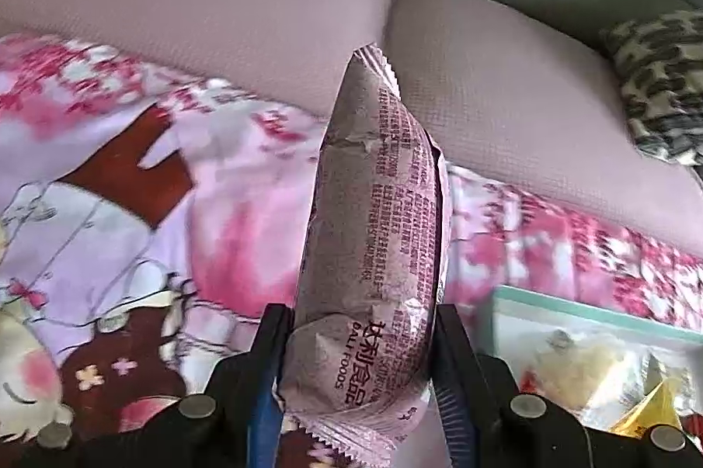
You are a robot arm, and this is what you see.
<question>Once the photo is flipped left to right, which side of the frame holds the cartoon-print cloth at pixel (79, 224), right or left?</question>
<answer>Right.</answer>
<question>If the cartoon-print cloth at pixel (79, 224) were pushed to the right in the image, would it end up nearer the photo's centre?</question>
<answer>Yes.</answer>
